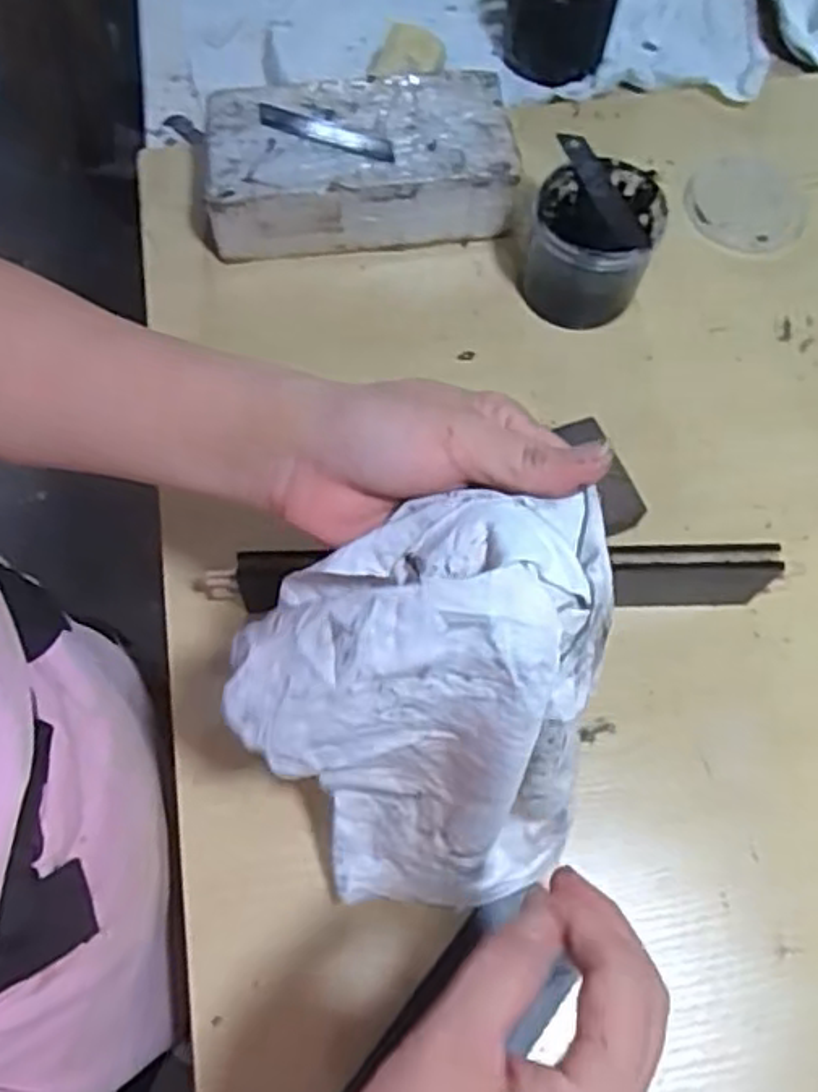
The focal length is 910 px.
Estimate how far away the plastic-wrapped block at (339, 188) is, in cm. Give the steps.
Opposite edges: (203, 182), (519, 156)
True size ≈ 22.0 cm
Size in the image = √((519 − 203)² + (182 − 156)²) = 317 px
Distance from the camera = focal length × true size ÷ size in the image = 910 × 22.0 ÷ 317 = 63.2 cm
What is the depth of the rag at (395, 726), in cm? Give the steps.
Opposite edges: (461, 489), (458, 909)
True size ≈ 17.1 cm
Size in the image = √((461 − 458)² + (909 − 489)²) = 420 px
Distance from the camera = focal length × true size ÷ size in the image = 910 × 17.1 ÷ 420 = 37.1 cm
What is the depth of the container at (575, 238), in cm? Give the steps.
Opposite edges: (604, 158), (604, 326)
True size ≈ 10.8 cm
Size in the image = 326 − 158 = 168 px
Distance from the camera = focal length × true size ÷ size in the image = 910 × 10.8 ÷ 168 = 58.5 cm
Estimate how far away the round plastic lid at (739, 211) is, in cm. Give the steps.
Opposite edges: (686, 205), (807, 205)
True size ≈ 8.6 cm
Size in the image = 807 − 686 = 121 px
Distance from the camera = focal length × true size ÷ size in the image = 910 × 8.6 ÷ 121 = 64.7 cm
